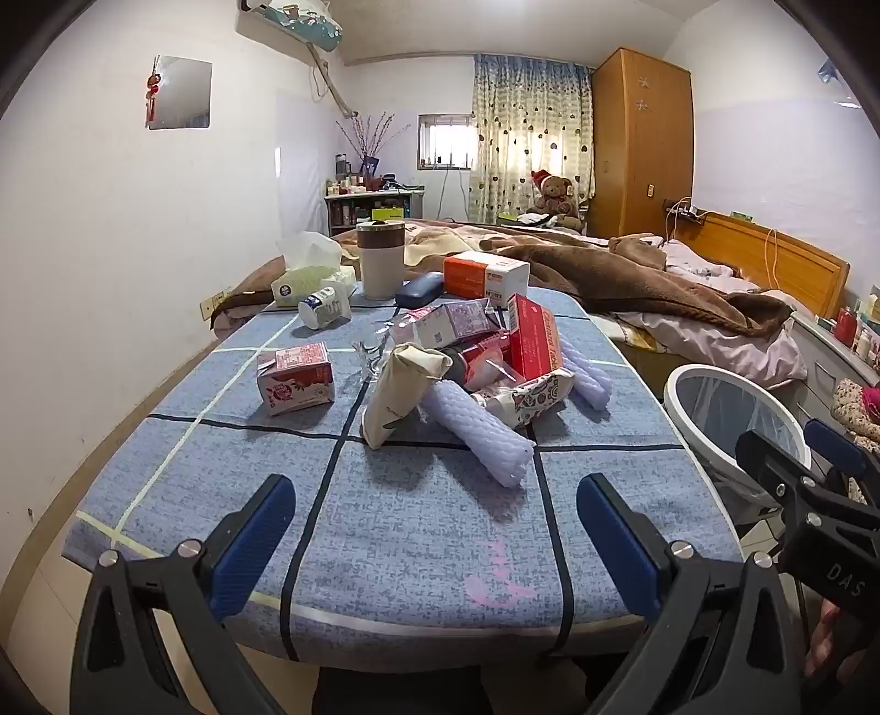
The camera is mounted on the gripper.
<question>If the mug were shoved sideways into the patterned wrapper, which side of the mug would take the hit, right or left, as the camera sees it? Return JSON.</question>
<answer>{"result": "right"}</answer>
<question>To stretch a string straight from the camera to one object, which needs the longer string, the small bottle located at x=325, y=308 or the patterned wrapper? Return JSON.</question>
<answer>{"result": "the small bottle"}</answer>
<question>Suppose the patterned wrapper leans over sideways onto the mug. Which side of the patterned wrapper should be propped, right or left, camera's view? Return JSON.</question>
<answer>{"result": "left"}</answer>
